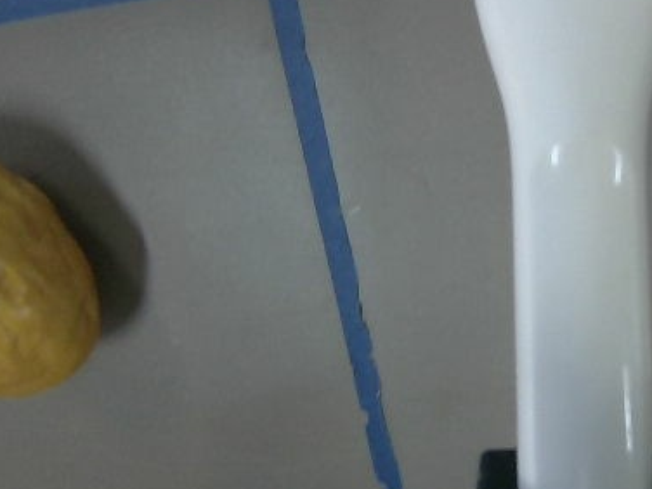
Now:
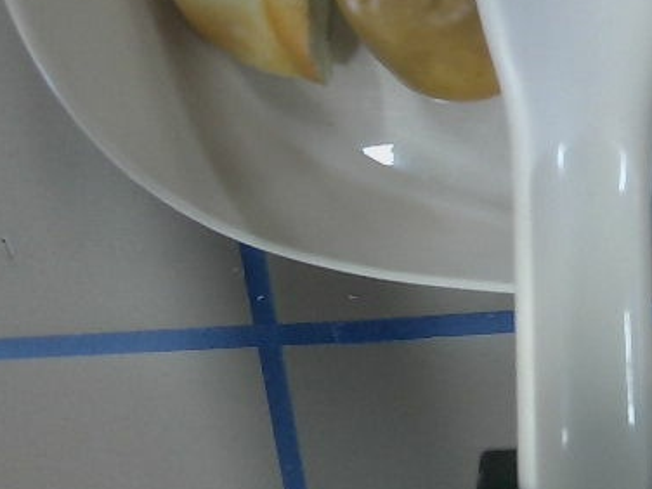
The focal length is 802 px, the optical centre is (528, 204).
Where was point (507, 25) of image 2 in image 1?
moved
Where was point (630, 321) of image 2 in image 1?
moved
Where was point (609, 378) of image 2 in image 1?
moved
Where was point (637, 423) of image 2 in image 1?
moved
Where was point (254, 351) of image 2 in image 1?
out of view
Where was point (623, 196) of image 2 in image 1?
moved
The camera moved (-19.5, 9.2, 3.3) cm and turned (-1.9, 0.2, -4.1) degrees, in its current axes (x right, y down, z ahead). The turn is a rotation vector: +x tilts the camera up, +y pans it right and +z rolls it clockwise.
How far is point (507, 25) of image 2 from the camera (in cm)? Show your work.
Match in image 1: it moved, so can't triangulate
Depth by eye ≈ 11.4 cm
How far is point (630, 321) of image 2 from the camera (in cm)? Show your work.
Match in image 1: it moved, so can't triangulate
Depth by eye ≈ 11.2 cm
